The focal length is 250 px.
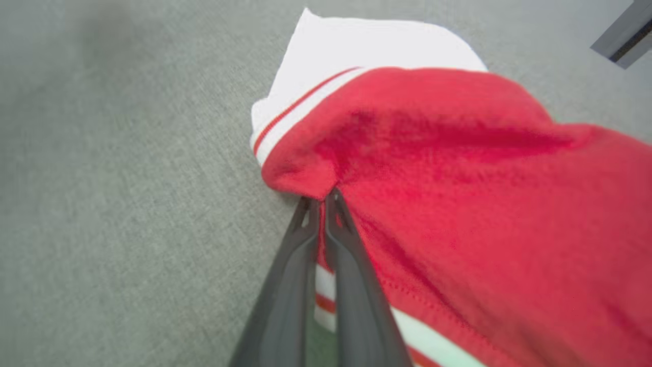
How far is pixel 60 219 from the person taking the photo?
0.386 feet

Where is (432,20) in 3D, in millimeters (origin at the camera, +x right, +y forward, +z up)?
(87, 197, 128)

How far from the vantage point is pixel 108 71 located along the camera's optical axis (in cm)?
16.0

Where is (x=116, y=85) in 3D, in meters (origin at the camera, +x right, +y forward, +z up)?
(-0.132, 0.154, 0.060)

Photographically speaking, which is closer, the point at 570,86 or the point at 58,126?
the point at 58,126

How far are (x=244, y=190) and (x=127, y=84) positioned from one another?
113mm

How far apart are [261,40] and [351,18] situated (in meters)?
0.07

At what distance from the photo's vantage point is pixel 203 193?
0.397 ft

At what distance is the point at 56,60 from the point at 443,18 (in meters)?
0.29

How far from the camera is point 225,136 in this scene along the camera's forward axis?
0.14 meters

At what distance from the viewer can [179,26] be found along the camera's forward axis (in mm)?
179

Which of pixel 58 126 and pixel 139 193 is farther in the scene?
pixel 58 126

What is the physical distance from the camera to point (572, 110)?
15.7cm

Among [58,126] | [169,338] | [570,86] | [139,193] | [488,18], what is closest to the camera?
[169,338]

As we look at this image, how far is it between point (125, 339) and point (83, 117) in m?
0.13

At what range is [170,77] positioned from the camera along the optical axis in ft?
0.51

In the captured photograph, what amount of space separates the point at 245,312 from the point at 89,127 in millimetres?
141

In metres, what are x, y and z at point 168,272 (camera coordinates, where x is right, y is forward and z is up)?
(-0.067, 0.106, -0.040)

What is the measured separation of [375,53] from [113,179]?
15.9cm

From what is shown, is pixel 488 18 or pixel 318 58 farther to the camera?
pixel 488 18

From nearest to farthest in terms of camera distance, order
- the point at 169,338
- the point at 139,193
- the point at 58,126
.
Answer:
the point at 169,338 < the point at 139,193 < the point at 58,126

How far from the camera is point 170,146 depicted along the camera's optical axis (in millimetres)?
133

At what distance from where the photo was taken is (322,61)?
5.69 inches
